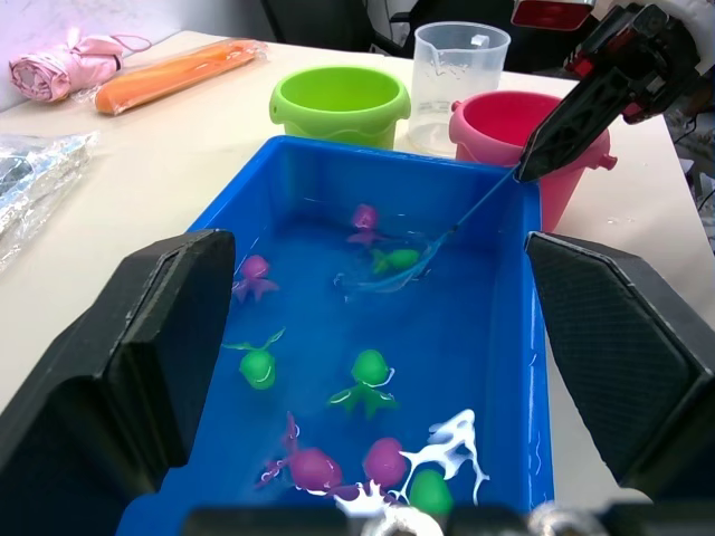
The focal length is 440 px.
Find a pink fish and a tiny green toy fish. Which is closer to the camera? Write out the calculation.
Pink fish: at (254, 267), depth ~ 30.3 cm
Tiny green toy fish: at (371, 373), depth ~ 24.0 cm
Comparison: 24.0 < 30.3
Answer: tiny green toy fish
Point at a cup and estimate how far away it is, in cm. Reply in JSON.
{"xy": [333, 89], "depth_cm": 39.7}
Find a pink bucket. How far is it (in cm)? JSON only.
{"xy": [493, 125], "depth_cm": 38.1}
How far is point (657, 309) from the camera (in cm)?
6.1
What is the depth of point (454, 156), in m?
0.488
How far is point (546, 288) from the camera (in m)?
0.090
